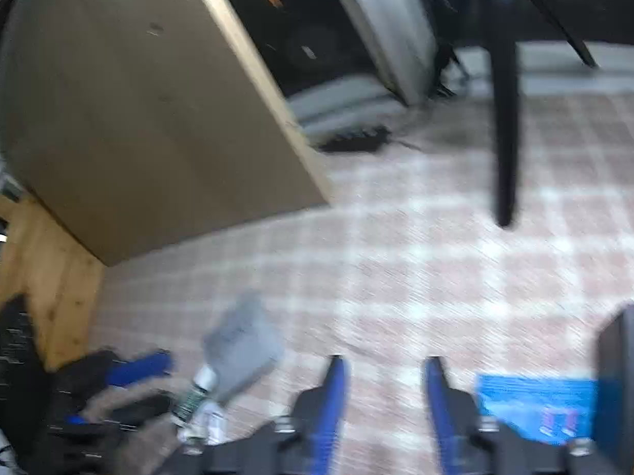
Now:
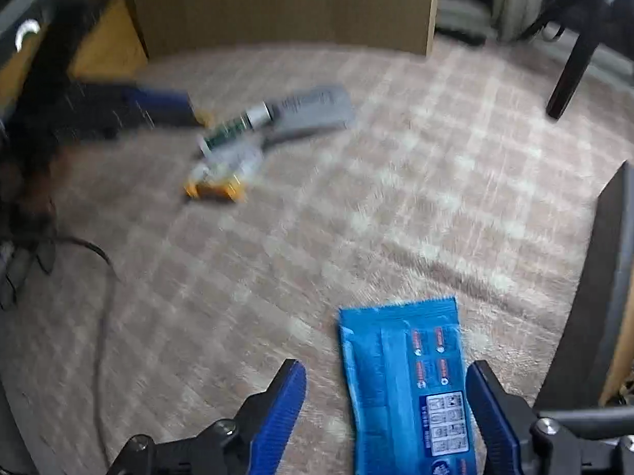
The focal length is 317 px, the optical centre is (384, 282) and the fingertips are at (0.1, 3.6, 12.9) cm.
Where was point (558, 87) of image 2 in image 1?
[498, 165]
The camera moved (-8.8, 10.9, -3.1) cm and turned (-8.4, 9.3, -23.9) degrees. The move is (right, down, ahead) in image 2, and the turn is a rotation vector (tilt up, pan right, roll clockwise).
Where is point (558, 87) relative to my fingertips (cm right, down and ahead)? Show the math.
Same point in image 1: (498, 165)
Lens distortion: too large to triangulate
Depth by eye ≈ 20.2 cm
Right of the camera ≈ 14.8 cm
Down from the camera ≈ -16.6 cm
Offset = (right, down, depth) − fingertips = (14.8, -16.6, 20.2) − (0.1, 3.6, 12.9) = (14.7, -20.2, 7.3) cm
If I closed now, would that point be between the fingertips? no
